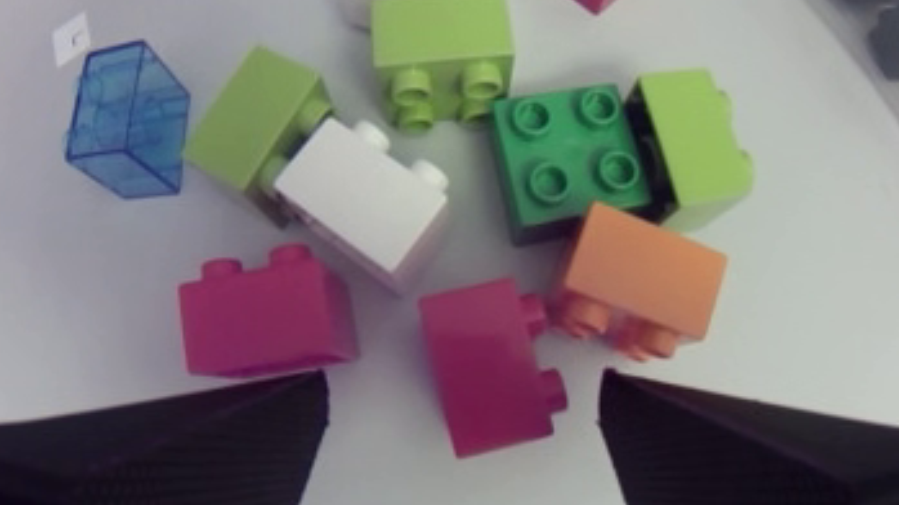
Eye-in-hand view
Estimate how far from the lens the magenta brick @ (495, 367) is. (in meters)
0.108 meters
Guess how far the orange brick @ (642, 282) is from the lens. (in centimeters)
11.2 centimeters
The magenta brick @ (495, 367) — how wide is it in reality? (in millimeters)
20 millimeters
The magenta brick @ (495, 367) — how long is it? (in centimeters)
3.1 centimeters
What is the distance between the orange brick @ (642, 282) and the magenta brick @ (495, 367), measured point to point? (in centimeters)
3.3 centimeters
